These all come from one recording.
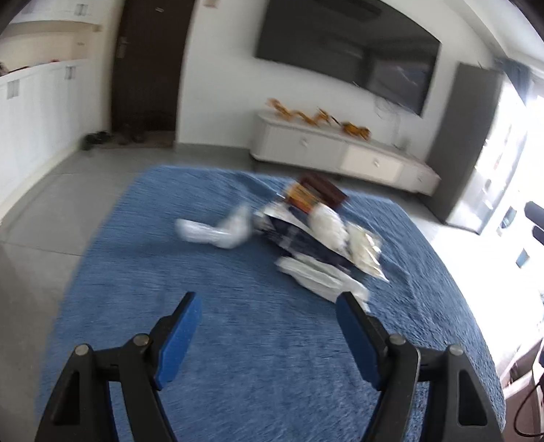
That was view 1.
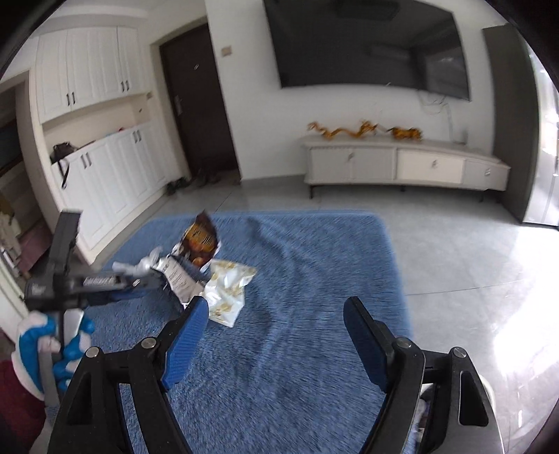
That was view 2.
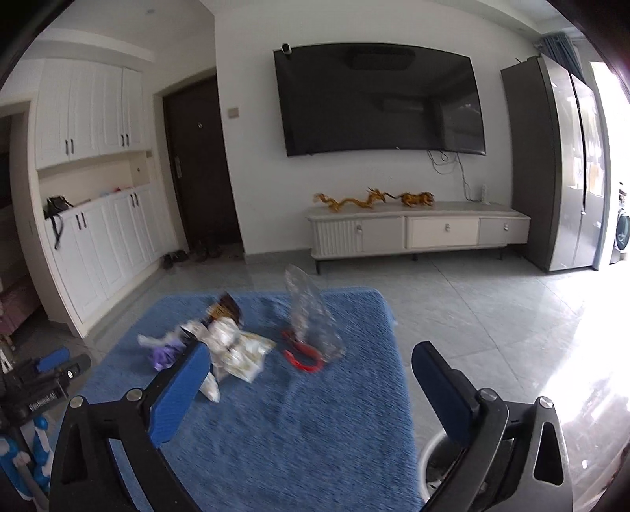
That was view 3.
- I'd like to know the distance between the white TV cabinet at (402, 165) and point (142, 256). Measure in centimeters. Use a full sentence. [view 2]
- The estimated distance from point (142, 256) to the white TV cabinet at (402, 165) is 151.7 cm.
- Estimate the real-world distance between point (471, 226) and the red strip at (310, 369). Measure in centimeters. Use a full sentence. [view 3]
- distance from point (471, 226) to the red strip at (310, 369) is roughly 167.3 cm
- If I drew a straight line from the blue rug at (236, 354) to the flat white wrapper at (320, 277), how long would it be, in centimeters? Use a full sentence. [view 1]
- The distance of the blue rug at (236, 354) from the flat white wrapper at (320, 277) is about 13.0 cm.
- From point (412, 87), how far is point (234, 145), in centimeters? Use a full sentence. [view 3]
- Going straight from point (412, 87) to point (234, 145) covers 140.8 cm.
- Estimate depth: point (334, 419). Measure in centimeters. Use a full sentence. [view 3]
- The camera depth at point (334, 419) is 26.4 cm.
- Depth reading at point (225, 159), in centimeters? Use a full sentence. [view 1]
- Relative to the camera, point (225, 159) sits at a depth of 168.1 cm.
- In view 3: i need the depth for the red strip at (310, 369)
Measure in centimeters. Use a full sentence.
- The red strip at (310, 369) has a depth from the camera of 34.0 cm.
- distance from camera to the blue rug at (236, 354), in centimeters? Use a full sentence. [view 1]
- The camera depth at the blue rug at (236, 354) is 17.7 cm.
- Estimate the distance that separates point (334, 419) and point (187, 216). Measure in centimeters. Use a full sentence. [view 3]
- The 3D distance between point (334, 419) and point (187, 216) comes to 279.6 cm.
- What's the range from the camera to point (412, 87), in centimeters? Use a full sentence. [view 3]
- Relative to the camera, point (412, 87) sits at a depth of 124.4 cm.
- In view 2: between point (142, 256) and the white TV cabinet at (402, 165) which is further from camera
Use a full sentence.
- When point (142, 256) and the white TV cabinet at (402, 165) are compared by camera distance, the farther is the white TV cabinet at (402, 165).
